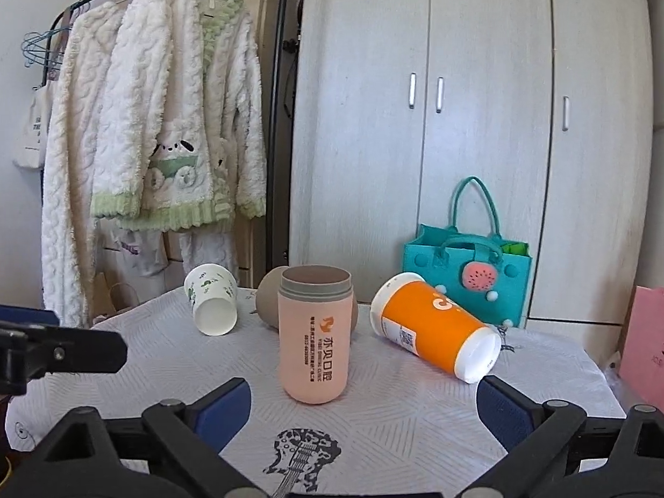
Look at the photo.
true width of the pink cup at pixel (313,341) (cm)	6
the orange cup at pixel (436,327) estimated length (cm)	15
width of the orange cup at pixel (436,327) (cm)	7
the pink cup at pixel (313,341) max extent (cm)	12
farther target (the pink cup at pixel (313,341), the white patterned cup at pixel (212,299))	white patterned cup
